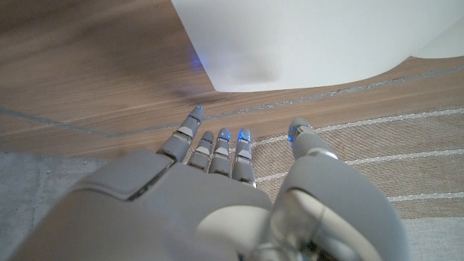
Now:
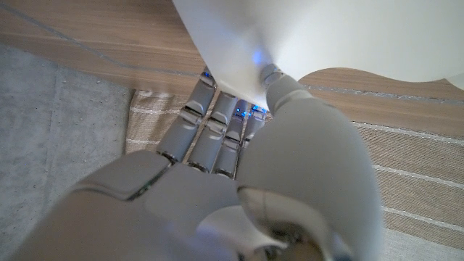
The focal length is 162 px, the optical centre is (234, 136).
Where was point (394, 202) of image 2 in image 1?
[408, 188]
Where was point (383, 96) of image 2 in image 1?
[355, 90]
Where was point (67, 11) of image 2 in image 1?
[58, 94]
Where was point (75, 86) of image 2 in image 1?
[61, 173]
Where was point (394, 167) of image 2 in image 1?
[391, 154]
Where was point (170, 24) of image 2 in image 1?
[157, 78]
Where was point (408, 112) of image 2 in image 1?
[380, 98]
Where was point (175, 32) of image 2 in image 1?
[162, 85]
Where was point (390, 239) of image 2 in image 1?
[424, 230]
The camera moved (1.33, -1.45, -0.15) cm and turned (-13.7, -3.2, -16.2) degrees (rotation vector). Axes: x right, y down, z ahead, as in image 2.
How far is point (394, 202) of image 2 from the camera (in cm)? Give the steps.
Match in image 1: (408, 188)
Lens distortion: small, but non-square pixels can throw off triangulation
Depth: about 47.6 cm
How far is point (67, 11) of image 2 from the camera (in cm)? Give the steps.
Match in image 1: (58, 94)
Lens distortion: small, but non-square pixels can throw off triangulation
Depth: about 16.0 cm
